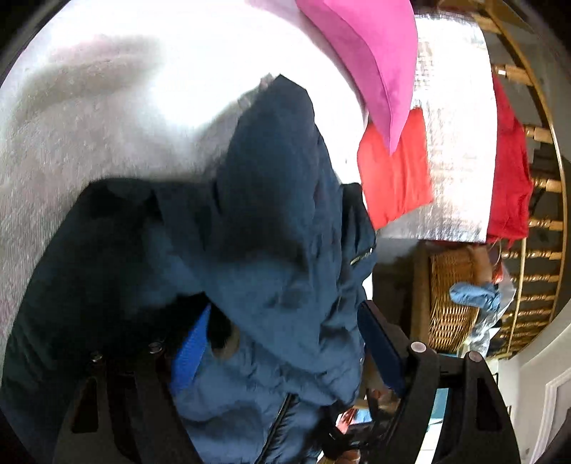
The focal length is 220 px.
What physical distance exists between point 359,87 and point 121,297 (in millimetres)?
385

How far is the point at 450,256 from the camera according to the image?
2.444 ft

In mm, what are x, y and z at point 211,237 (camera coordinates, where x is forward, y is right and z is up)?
(95, -34, 3)

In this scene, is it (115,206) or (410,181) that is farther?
(410,181)

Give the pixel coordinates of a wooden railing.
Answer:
(555, 225)

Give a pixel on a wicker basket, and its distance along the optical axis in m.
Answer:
(443, 309), 0.644 m

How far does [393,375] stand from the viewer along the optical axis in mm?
64

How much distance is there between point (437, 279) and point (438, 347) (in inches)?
11.67

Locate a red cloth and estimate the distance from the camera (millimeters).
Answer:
(393,171), 629 millimeters

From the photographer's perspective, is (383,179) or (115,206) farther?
(383,179)

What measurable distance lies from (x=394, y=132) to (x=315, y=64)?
0.656 feet

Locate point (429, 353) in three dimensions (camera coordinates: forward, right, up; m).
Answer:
(0.061, 0.054, -0.041)

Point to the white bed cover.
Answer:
[107,107]

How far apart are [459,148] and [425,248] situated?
19.64 inches

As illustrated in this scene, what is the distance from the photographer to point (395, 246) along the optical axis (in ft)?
3.410

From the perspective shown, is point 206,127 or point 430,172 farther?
point 430,172

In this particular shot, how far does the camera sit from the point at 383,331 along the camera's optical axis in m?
0.080

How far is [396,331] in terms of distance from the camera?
0.078 m

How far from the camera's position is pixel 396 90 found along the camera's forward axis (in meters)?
0.242

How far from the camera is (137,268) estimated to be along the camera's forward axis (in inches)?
3.13

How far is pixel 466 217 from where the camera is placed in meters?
0.714

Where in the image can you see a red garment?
[507, 171]

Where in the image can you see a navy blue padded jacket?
(271, 228)
